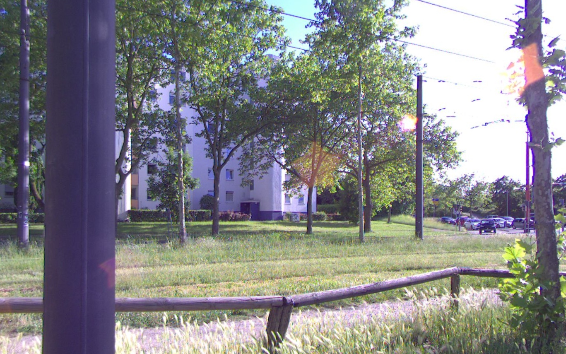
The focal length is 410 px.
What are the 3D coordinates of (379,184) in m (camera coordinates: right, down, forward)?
(9.63, 0.84, 42.31)

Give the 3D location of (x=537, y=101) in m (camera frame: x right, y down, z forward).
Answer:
(2.66, -0.75, 4.67)

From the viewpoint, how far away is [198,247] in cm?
1231

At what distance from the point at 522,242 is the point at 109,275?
21.7 feet

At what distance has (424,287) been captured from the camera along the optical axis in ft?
25.1

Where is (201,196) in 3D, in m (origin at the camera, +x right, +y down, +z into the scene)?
(-9.65, 2.29, 47.51)

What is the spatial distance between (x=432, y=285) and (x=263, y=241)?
9.29m

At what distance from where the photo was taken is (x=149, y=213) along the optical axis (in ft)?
132

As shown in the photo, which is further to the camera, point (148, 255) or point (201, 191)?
point (201, 191)

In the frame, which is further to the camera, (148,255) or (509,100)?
(148,255)

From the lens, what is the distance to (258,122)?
101 ft

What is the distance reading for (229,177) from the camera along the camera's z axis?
5286 cm

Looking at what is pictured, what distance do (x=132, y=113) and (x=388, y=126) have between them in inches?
717

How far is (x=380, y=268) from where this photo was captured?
9977 mm

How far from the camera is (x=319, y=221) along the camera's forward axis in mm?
45506

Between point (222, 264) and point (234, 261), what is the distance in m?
2.14

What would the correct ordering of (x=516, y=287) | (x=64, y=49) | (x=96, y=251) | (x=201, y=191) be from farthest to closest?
(x=201, y=191)
(x=96, y=251)
(x=516, y=287)
(x=64, y=49)

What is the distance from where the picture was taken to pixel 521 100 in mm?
4885

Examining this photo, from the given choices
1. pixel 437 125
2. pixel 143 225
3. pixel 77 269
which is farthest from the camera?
pixel 437 125

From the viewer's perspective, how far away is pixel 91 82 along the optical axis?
1871 millimetres

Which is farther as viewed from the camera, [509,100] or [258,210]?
[258,210]

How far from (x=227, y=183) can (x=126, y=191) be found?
15.4 metres

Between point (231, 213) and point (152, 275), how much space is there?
38.8 m
